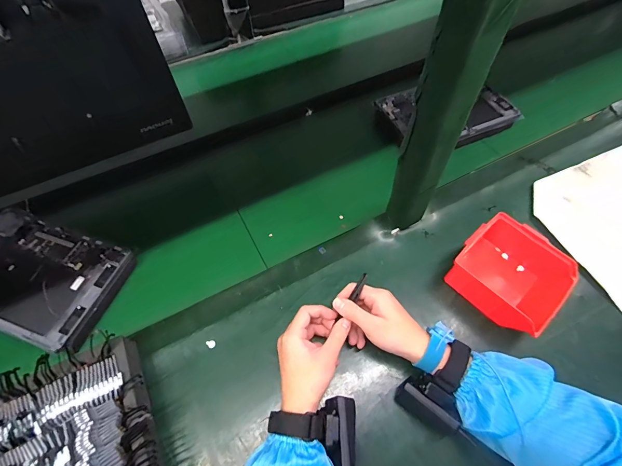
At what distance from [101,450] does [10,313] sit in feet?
0.873

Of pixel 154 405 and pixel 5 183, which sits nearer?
pixel 154 405

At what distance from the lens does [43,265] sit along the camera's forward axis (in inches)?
19.67

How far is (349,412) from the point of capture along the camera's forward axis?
1.226 ft

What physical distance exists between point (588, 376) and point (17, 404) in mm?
701

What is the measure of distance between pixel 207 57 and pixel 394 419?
0.924 m

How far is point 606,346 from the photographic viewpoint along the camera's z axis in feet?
1.463

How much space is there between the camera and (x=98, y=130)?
0.489 metres

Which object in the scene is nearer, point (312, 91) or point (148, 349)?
point (148, 349)

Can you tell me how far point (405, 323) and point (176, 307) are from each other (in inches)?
12.49

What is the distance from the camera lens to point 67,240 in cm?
51.8

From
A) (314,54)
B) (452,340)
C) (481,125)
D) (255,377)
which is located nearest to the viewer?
(452,340)

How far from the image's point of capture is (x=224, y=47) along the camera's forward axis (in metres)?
0.857

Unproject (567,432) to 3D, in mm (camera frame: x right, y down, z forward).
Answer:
(265, 206, 330)

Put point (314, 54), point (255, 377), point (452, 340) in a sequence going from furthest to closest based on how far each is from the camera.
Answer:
point (314, 54) → point (255, 377) → point (452, 340)

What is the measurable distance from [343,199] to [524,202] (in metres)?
0.313

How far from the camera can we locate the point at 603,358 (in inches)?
17.16

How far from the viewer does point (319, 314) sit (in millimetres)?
412

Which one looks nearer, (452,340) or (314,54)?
(452,340)

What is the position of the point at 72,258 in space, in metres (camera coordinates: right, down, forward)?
(-0.373, 0.039, 0.500)

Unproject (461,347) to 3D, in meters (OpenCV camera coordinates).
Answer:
(0.180, 0.137, 0.382)

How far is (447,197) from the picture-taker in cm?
55.6

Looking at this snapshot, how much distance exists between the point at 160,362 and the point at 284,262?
0.219 metres
